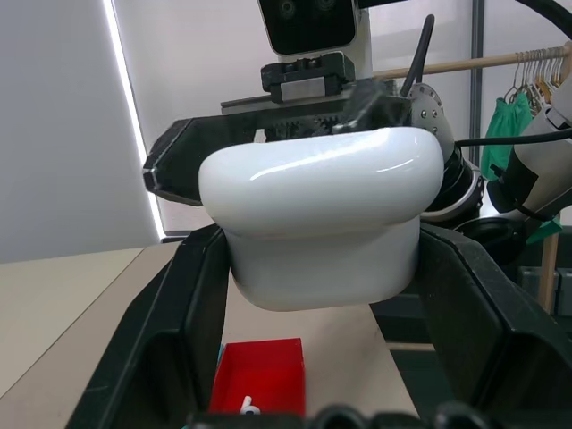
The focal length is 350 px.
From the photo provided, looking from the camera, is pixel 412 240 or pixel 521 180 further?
pixel 521 180

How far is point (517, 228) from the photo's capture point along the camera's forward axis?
0.986 feet

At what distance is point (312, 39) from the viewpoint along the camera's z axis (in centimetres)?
15.6

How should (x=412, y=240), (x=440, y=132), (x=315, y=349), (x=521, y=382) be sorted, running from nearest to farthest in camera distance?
(x=521, y=382), (x=412, y=240), (x=440, y=132), (x=315, y=349)

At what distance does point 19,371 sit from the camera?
402 millimetres

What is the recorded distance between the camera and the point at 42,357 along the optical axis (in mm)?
421

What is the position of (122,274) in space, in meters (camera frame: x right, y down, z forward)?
(-0.297, 0.108, 0.641)

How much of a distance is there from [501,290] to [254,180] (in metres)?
0.052

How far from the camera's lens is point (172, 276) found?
73 millimetres

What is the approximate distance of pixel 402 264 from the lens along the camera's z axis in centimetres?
8.9

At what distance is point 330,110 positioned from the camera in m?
0.134

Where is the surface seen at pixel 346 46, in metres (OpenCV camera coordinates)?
(0.027, -0.076, 0.158)

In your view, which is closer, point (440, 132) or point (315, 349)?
point (440, 132)

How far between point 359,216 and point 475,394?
0.133ft

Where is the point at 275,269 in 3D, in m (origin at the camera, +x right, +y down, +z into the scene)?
(-0.003, 0.014, 0.091)

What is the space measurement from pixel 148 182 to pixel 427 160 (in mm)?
70

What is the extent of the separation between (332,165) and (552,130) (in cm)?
27.6

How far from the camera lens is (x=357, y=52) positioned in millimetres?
161

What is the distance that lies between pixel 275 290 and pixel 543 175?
0.282 m

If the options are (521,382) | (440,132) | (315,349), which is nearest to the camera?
(521,382)

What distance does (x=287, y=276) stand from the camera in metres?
0.091

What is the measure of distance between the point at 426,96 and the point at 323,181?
213 millimetres

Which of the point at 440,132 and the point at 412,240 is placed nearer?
the point at 412,240
